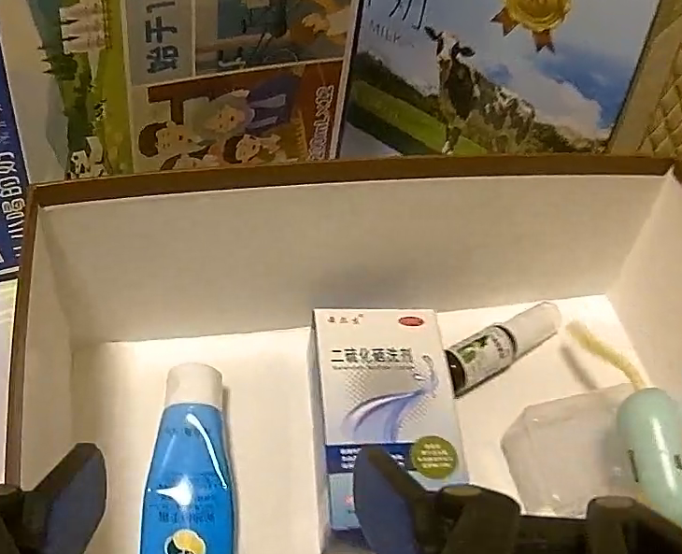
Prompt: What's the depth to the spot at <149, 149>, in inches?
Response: 14.2

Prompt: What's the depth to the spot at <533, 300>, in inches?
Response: 16.8

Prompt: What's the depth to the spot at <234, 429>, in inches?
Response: 13.5

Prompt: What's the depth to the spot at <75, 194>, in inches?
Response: 11.2

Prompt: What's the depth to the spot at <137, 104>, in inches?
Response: 13.3

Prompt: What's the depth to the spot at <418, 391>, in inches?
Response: 12.8

